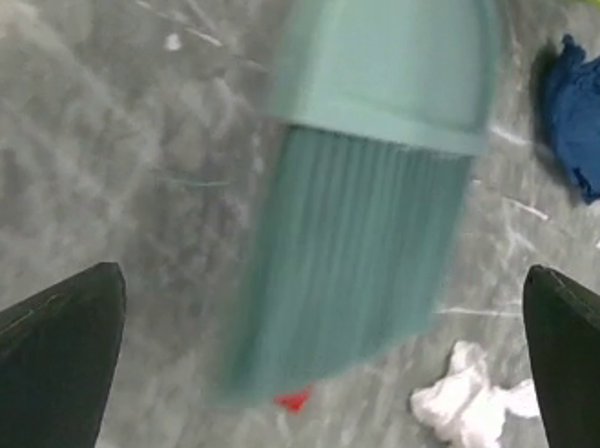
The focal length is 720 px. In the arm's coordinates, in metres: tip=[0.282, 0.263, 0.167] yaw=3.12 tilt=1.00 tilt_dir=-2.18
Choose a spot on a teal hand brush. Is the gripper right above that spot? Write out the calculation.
Teal hand brush: at (387, 66)
Where the gripper would land: (278, 277)
Offset right in the picture ≈ 0.028 m
Offset up in the picture ≈ 0.048 m
Picture right, in the arm's axes = (cos(yaw), sin(yaw)) = (cos(3.12), sin(3.12)) = (-1.000, 0.022)
Picture up, in the arm's axes = (-sin(yaw), cos(yaw)) = (-0.022, -1.000)
Move = offset right · picture right + offset up · picture up = 0.028 · (-1.000, 0.022) + 0.048 · (-0.022, -1.000) = (-0.029, -0.047) m
Goal = tip + move = (0.282, 0.263) + (-0.029, -0.047) = (0.253, 0.216) m
Length of the move = √((-0.029)² + (-0.047)²) = 0.055 m
Lined up (within 0.02 m)? 0.055 ≥ 0.02, so no
